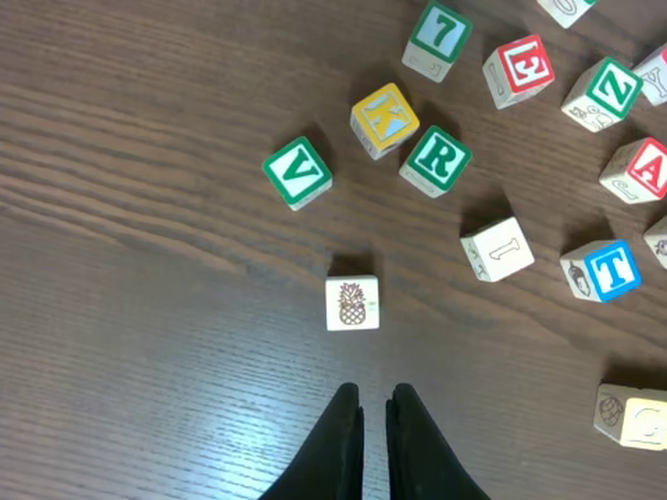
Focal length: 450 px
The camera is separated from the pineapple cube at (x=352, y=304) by 0.260 metres.
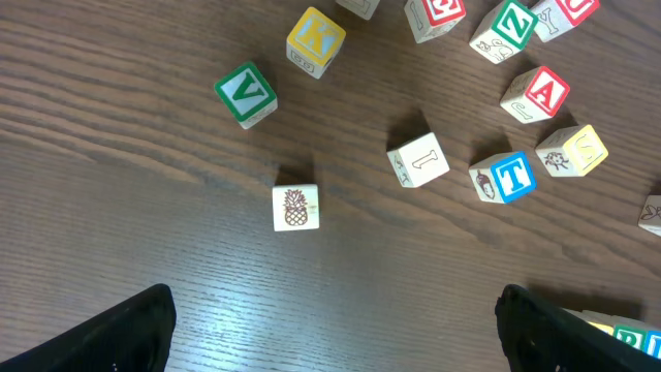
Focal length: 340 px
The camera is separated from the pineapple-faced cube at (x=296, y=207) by 0.224 metres.
